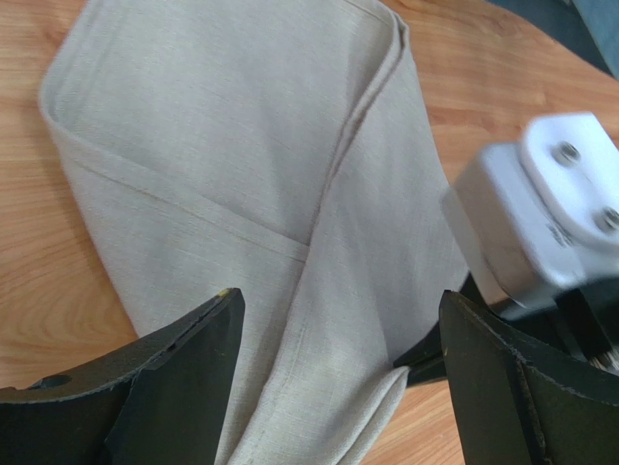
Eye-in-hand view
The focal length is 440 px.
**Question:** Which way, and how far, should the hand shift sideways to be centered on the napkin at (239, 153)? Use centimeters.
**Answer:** Just about 5.5 centimeters to the left.

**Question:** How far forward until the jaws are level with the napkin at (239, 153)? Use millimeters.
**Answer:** The napkin at (239, 153): 106 millimeters.

